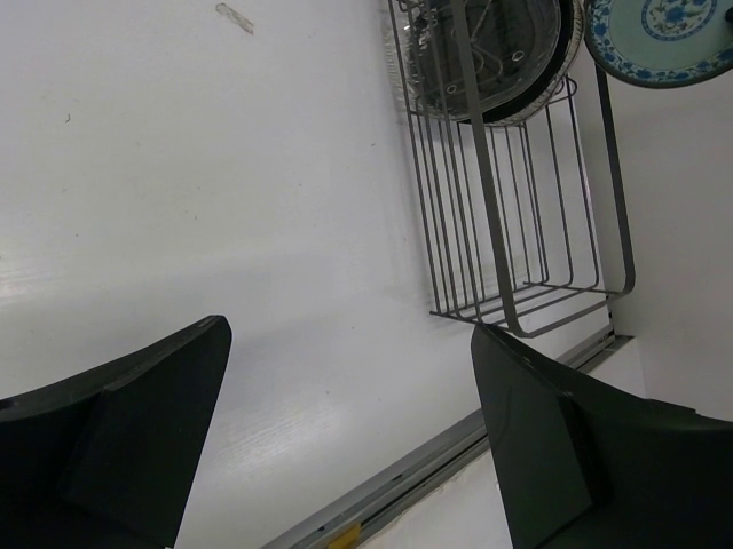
(1) What is the distance between the camera and the point at [633, 423]?
Solution: 2.5 in
(2) Between the point at [541, 241] and the point at [38, 108], which is at greater depth?
Solution: The point at [541, 241]
(3) How far is the point at [163, 400] from where the picture was taken?
Solution: 4.1 in
(4) How much distance separates the camera from the point at [577, 165]?
Solution: 26.8 in
(5) Does the point at [702, 334] lie farther from the camera than the point at [545, 277]? Answer yes or no.
Solution: Yes
